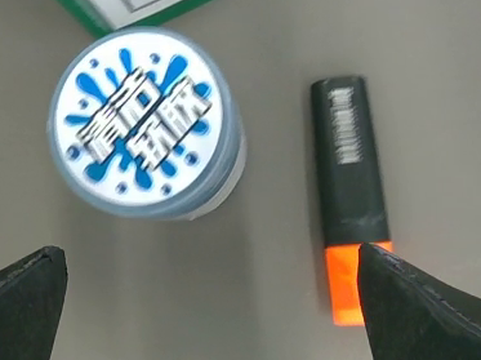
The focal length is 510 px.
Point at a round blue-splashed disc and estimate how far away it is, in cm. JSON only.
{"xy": [145, 133], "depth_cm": 16.8}
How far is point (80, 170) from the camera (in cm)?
17.1
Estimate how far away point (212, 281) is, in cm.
23.1
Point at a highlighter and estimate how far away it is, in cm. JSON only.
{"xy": [351, 199], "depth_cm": 21.0}
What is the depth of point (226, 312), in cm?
22.9
